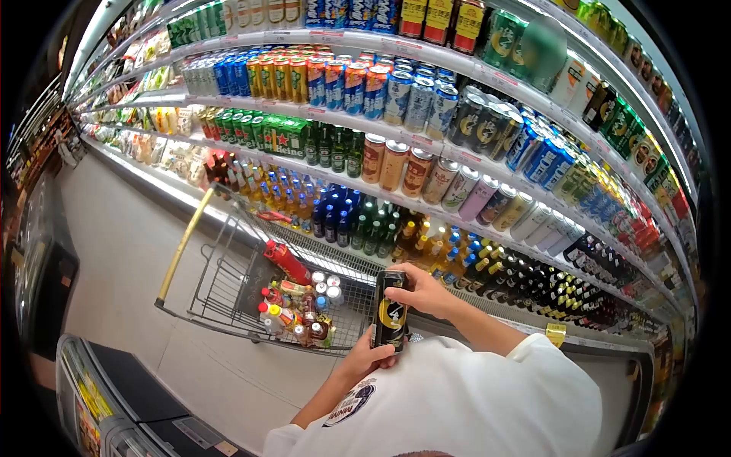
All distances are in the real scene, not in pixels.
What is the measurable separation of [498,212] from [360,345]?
2.220 feet

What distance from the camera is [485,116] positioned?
0.52 m

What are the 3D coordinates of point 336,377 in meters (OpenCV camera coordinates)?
(-0.040, 0.288, 0.378)

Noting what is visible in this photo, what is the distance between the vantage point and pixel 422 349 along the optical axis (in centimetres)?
36.9

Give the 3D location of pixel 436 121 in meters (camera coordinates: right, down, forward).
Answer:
(0.222, -0.298, 0.587)

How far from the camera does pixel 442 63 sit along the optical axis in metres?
0.44

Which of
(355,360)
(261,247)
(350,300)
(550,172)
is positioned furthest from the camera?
(350,300)

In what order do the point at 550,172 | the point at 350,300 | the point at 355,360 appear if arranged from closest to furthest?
1. the point at 355,360
2. the point at 550,172
3. the point at 350,300

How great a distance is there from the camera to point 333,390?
0.37 m

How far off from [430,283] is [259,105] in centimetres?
80.4

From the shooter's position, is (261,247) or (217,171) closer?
(261,247)

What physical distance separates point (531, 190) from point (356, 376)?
0.72m

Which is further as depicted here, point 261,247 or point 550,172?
point 261,247

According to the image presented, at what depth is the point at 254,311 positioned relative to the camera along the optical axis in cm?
83.2

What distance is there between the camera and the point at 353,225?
110.0cm

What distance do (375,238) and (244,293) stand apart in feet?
1.98

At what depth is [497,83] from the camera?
1.335 feet

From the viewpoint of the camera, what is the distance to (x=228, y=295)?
2.396 ft

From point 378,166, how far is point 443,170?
0.23 metres

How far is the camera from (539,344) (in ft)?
0.89

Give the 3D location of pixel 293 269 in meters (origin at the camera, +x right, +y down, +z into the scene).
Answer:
(-0.284, 0.189, 0.994)

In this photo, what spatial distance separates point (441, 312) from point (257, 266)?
29.87 inches

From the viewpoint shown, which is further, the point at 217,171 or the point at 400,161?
the point at 217,171
